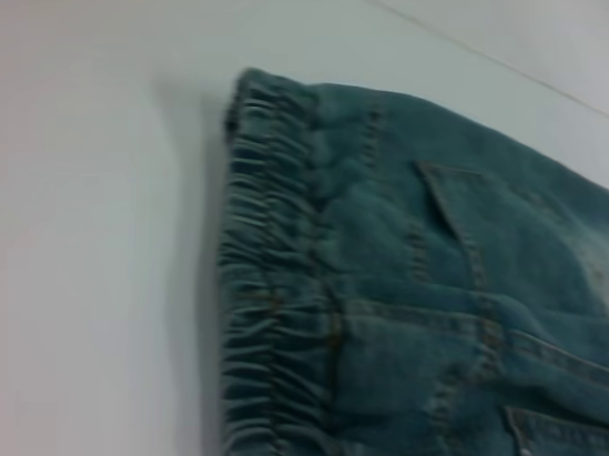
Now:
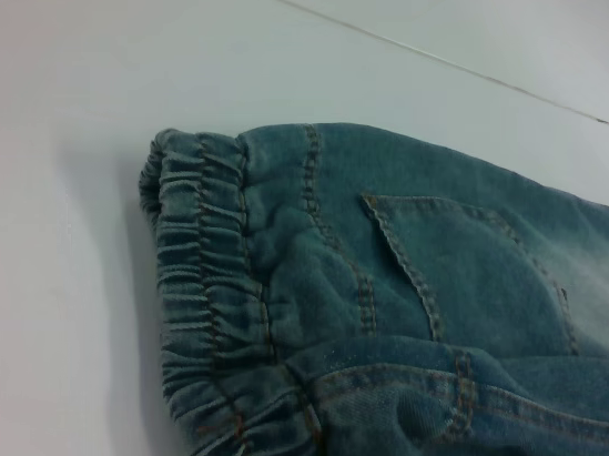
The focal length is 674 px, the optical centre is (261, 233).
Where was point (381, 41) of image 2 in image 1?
[443, 36]
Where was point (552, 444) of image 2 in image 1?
[575, 386]
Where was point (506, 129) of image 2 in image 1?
[555, 128]
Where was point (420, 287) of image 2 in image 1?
[467, 242]
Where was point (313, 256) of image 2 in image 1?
[371, 199]
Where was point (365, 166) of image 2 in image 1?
[422, 135]
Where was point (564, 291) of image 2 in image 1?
[599, 273]
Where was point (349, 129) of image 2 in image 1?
[411, 99]
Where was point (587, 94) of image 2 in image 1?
out of view
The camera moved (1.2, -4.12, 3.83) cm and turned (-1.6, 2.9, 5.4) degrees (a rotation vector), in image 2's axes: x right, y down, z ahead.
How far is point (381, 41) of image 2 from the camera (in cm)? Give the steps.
Same point in image 1: (443, 36)
Lens distortion: small
Corrected for the turn = (443, 36) rotated by (1.6, -2.9, -5.4) degrees = (388, 3)
Shift in y = 3 - 41 = -38 px
Pixels from centre = 3 - 233 = -230 px
Depth = (focal length · move down - pixels from centre · move ahead) / shift = (674 · (-4.12) - (-230) · 3.83) / (-38) = (-2776.88 - (-880.9)) / (-38) = -1895.98 / (-38) = 49.9 cm
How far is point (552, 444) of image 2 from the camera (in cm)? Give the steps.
Same point in image 1: (575, 386)
Lens distortion: small
Corrected for the turn = (575, 386) rotated by (1.6, -2.9, -5.4) degrees = (545, 335)
Shift in y = 335 - 444 = -109 px
Pixels from centre = 335 - 233 = 102 px
Depth = (focal length · move down - pixels from centre · move ahead) / shift = (674 · (-4.12) - 102 · 3.83) / (-109) = (-2776.88 - 390.66) / (-109) = -3167.54 / (-109) = 29.1 cm
